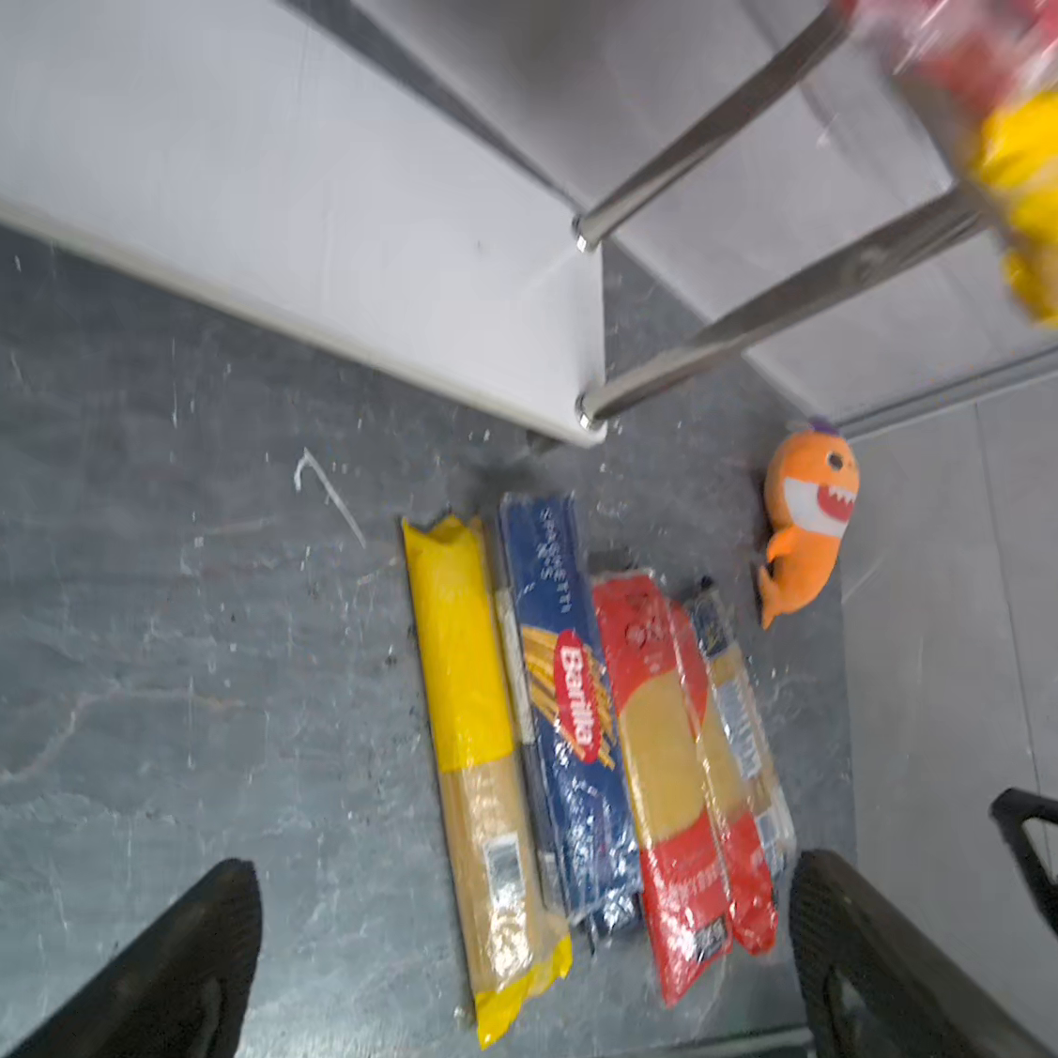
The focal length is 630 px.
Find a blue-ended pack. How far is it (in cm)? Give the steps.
Location: (576, 757)
Endpoints: (530, 497), (603, 938)
Span in the image = sqrt((603 - 530)^2 + (938 - 497)^2) = 447 px
True span: about 30.8 cm
Distance from the camera = focal length * true span / span in the image = 630 * 30.8 / 447 = 43.4 cm
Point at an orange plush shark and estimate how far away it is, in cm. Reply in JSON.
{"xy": [815, 479], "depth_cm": 71.9}
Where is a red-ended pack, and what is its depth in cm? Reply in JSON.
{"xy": [683, 870], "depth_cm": 47.3}
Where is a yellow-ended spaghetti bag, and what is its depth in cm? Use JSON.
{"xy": [514, 936], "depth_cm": 40.8}
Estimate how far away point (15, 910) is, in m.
0.281
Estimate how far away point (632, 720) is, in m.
0.481
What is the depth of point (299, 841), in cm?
36.2
